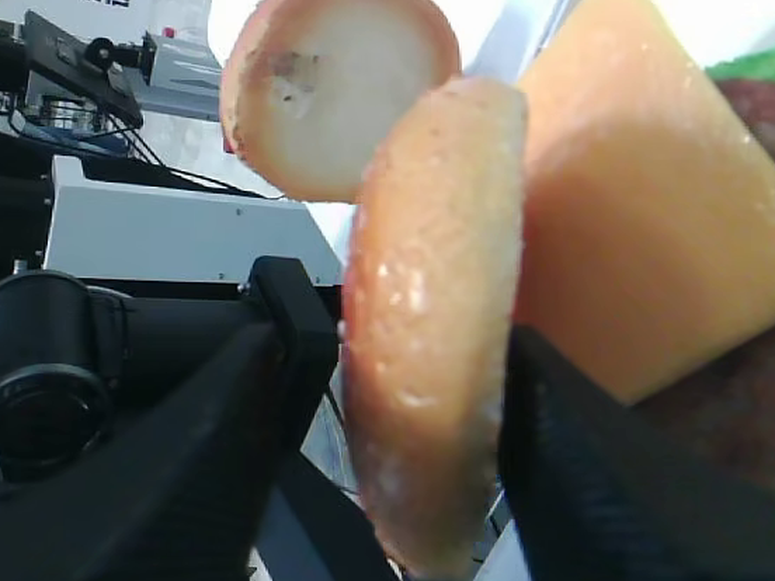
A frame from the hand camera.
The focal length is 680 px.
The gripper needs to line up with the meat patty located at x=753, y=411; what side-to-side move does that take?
I'd say 72 mm right.
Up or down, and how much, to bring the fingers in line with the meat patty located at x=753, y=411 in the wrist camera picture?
Around 15 mm down, I think.
